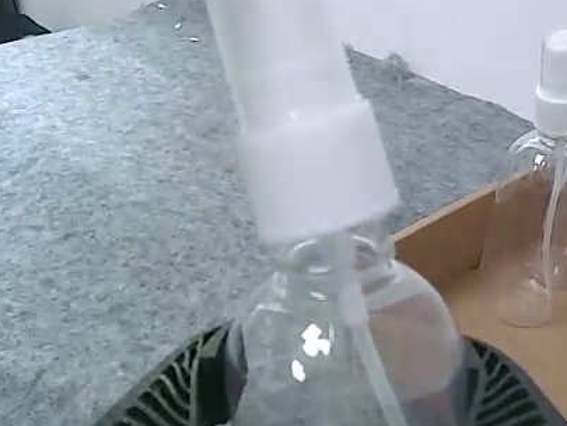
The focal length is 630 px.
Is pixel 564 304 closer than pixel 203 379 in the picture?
No

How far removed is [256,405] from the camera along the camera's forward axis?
0.107 metres

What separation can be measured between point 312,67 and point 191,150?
1.043 feet

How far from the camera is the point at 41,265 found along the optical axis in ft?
1.077

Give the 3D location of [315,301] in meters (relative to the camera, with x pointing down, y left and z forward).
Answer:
(0.015, -0.005, 0.104)

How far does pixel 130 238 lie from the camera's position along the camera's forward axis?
0.342 m

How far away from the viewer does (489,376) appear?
0.363 ft

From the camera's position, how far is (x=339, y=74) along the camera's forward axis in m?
0.099

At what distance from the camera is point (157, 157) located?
0.400m

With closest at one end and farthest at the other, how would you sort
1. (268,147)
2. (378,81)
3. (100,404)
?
(268,147) < (100,404) < (378,81)

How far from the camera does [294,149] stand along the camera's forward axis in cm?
9.6

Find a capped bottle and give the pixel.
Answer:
(549,188)

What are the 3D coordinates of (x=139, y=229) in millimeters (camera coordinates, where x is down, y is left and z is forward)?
(9, 77, 348)

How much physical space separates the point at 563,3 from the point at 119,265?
0.397 metres

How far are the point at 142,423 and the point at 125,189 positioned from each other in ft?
0.939

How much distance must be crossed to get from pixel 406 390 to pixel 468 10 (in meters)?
0.519

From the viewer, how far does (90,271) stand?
0.325 m

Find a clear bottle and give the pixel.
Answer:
(342, 363)

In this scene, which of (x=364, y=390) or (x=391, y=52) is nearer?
(x=364, y=390)
